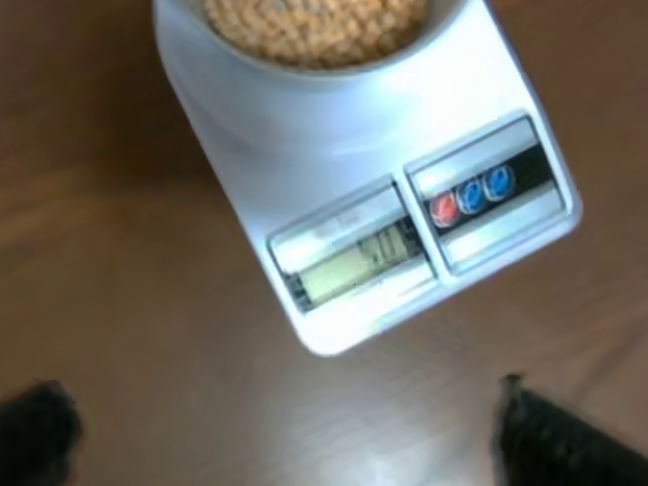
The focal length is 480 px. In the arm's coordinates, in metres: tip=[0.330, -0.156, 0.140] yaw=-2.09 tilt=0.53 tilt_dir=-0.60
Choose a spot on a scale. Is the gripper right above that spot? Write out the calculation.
Scale: pixel (388, 163)
Spot straight below the gripper: (270, 333)
Gap right in the picture ≈ 0.053 m
Gap up in the picture ≈ 0.082 m
Picture right, in the arm's axes = (cos(yaw), sin(yaw)) = (cos(-2.09), sin(-2.09)) = (-0.496, -0.868)
Picture up, in the arm's axes = (-sin(yaw), cos(yaw)) = (0.868, -0.496)
Move = gap right * picture right + gap up * picture up = 0.053 * (-0.496, -0.868) + 0.082 * (0.868, -0.496) = (0.045, -0.087) m
Target = tip + move = (0.330, -0.156) + (0.045, -0.087) = (0.375, -0.243) m
Length of the move = sqrt(0.045^2 + (-0.087)^2) = 0.098 m
Lined up (within 0.02 m)? 0.098 >= 0.02, so no
